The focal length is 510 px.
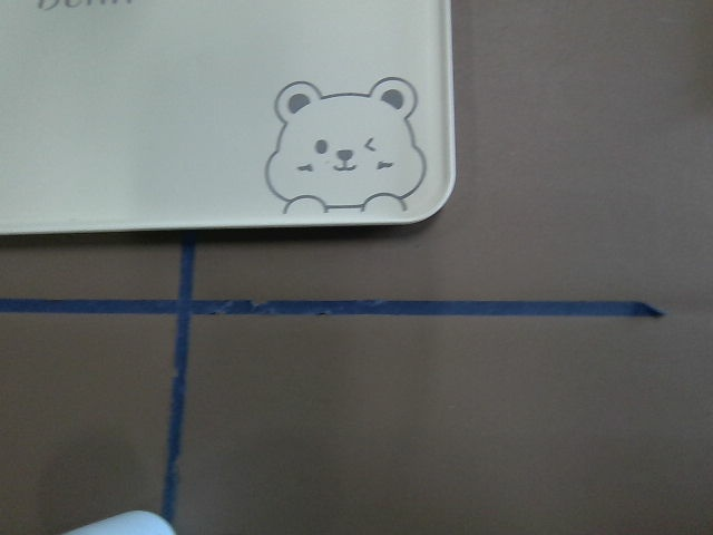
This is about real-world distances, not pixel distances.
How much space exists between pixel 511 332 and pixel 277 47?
0.871ft

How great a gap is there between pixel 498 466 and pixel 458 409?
43 millimetres

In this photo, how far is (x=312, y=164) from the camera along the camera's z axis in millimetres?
367

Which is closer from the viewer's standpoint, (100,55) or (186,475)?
(186,475)

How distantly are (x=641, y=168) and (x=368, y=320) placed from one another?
0.701ft

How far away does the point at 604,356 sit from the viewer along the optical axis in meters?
0.34

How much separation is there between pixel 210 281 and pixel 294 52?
0.18 m

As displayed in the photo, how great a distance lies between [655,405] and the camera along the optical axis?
1.083 feet

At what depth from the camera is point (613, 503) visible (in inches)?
12.73

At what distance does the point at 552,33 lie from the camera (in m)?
0.37

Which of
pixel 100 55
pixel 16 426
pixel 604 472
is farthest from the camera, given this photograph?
pixel 100 55

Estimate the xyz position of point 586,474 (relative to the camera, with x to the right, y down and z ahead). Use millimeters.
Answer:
(145, 133, 327)

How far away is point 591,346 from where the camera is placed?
1.109 feet

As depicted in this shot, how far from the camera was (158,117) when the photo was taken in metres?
0.38

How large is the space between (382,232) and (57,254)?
23.5 centimetres

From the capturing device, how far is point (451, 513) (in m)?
0.33

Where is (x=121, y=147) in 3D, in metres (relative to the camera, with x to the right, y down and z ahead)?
(-0.174, -0.087, 0.379)

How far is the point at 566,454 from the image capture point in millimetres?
329

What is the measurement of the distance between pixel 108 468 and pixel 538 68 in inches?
16.02

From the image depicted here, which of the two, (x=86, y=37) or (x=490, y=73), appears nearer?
(x=490, y=73)

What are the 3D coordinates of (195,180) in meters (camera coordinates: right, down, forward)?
(-0.117, -0.062, 0.371)

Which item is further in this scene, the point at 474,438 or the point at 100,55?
the point at 100,55

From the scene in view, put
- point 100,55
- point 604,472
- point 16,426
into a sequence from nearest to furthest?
point 604,472
point 16,426
point 100,55
